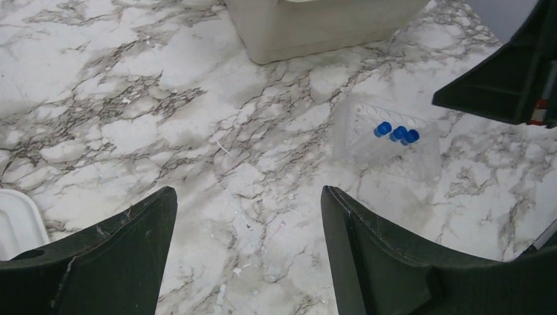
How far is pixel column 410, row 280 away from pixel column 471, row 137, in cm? 50.8 centimeters
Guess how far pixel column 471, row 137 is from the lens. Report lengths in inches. 19.5 inches
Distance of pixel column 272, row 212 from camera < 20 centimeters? no
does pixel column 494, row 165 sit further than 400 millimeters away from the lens yes
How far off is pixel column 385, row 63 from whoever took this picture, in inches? 19.7 inches
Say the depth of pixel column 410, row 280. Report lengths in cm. 6.4 centimeters
